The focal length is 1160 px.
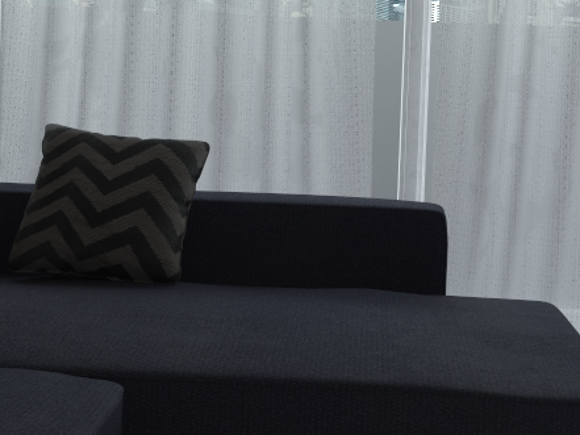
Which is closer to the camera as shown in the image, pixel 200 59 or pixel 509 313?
pixel 509 313

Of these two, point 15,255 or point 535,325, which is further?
point 15,255

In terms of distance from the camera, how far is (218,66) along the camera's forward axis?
3379 millimetres

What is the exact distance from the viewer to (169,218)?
105 inches

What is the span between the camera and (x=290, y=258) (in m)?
2.81

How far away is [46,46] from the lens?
11.1 feet

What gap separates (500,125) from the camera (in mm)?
3348

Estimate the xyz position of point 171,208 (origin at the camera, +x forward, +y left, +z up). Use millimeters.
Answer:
(2679, 271, 23)

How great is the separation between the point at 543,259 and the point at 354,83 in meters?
0.75

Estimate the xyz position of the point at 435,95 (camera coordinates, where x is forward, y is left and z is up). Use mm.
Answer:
(3324, -421, 353)

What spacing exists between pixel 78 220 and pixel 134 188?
145 millimetres

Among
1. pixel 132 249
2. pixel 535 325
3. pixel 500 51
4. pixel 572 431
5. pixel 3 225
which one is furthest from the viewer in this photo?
pixel 500 51

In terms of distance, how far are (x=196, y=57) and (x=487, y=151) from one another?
90 cm

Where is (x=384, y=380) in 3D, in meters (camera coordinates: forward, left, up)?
(1.99, -0.16, -0.27)

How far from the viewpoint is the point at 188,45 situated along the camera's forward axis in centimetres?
343

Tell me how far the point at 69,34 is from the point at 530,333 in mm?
1761

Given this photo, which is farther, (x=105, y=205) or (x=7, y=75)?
(x=7, y=75)

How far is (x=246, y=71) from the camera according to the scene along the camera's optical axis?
11.3ft

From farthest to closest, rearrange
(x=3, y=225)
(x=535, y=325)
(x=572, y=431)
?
(x=3, y=225)
(x=535, y=325)
(x=572, y=431)

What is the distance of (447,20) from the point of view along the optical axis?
330cm

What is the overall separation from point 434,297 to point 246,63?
1.12 metres

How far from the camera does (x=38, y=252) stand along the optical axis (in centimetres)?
264

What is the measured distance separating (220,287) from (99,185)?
1.20 feet
